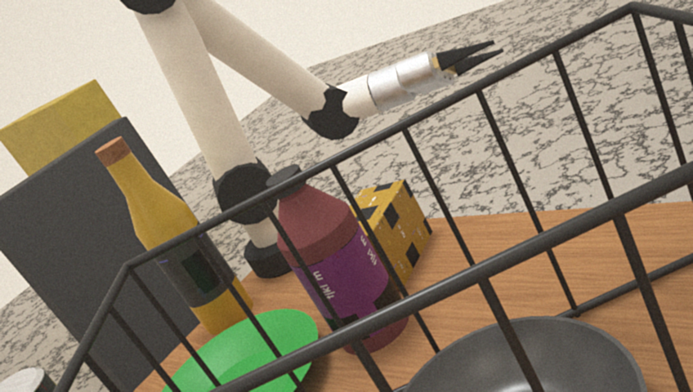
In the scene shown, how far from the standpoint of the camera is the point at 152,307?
2251mm

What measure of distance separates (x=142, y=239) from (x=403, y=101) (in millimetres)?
368

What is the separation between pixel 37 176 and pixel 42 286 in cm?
34.8

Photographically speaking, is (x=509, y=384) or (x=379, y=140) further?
(x=509, y=384)

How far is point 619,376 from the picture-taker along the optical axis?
0.36 meters

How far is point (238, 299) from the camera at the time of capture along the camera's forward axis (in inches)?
16.79

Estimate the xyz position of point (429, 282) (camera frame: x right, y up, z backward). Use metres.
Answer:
(0.076, -0.079, -0.579)

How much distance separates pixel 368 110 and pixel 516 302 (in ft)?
1.30

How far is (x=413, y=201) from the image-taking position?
2.082 feet

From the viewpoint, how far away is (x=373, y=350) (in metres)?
0.53

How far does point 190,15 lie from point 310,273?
37.1 cm

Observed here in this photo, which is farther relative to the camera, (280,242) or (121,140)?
(121,140)

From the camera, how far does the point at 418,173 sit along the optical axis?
116.19 inches

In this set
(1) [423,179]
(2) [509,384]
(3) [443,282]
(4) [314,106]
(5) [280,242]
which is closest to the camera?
(3) [443,282]

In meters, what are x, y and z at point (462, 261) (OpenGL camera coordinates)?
(0.106, -0.060, -0.581)

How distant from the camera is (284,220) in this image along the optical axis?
0.50m

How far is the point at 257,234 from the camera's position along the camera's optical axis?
0.73m
